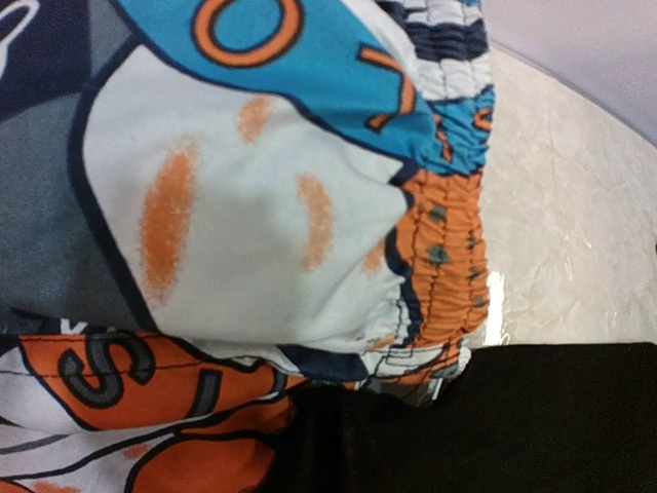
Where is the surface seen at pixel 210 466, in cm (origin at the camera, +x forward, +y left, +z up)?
(8.3, 3.3, -6.5)

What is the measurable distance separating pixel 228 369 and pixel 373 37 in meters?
0.08

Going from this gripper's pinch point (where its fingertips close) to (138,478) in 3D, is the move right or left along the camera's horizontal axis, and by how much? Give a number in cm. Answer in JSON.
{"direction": "left", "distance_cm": 5.5}

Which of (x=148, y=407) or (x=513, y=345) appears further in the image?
(x=513, y=345)

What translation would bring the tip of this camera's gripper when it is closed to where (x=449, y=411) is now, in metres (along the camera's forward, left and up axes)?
(0.067, -0.063, -0.036)

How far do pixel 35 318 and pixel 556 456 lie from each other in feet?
0.91

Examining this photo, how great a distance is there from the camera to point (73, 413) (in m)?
0.06

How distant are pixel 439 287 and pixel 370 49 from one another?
0.177 feet

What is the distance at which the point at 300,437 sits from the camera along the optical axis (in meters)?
0.07

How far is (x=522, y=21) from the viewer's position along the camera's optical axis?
0.756ft

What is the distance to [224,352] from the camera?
0.239ft

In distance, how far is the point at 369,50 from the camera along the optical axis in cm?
6.3

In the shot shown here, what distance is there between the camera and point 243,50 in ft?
0.18

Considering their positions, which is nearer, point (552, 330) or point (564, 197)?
point (552, 330)

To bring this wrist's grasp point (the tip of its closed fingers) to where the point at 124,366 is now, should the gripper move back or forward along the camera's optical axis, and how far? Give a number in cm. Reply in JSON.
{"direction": "back", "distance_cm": 3.0}

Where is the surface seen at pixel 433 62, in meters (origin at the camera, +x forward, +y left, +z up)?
(0.082, -0.029, 0.047)

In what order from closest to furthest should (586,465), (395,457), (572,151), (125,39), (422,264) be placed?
(125,39) → (422,264) → (395,457) → (586,465) → (572,151)

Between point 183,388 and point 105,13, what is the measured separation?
0.08m

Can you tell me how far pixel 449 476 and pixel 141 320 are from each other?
17.7 cm

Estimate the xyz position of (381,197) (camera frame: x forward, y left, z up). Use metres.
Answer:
(0.061, -0.010, 0.008)

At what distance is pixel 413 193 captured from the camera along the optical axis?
6.9cm

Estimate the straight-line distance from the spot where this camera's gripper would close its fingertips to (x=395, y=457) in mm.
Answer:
83

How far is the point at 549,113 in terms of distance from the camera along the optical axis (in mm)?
239

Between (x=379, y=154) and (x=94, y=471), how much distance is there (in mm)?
112

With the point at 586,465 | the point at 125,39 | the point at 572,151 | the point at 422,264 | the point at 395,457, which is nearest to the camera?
the point at 125,39

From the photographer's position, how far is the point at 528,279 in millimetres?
195
